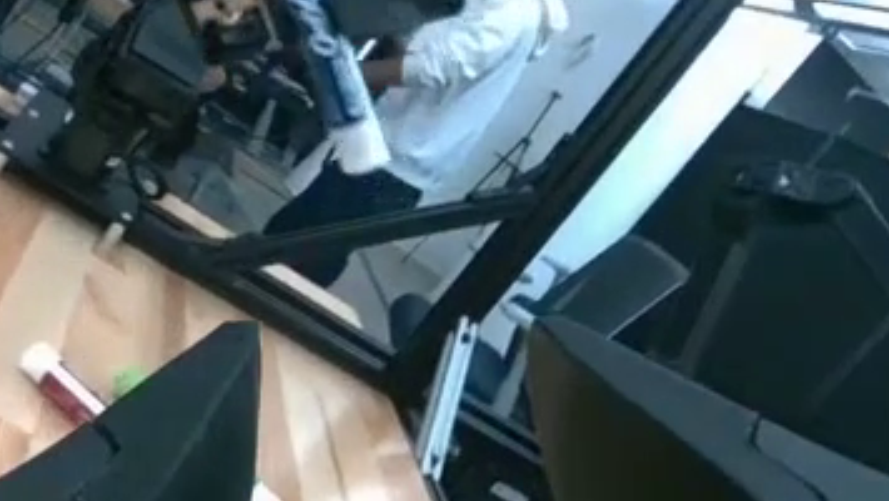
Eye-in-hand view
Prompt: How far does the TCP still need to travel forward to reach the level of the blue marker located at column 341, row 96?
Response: approx. 186 mm

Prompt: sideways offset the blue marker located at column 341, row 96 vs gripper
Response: 6 mm left

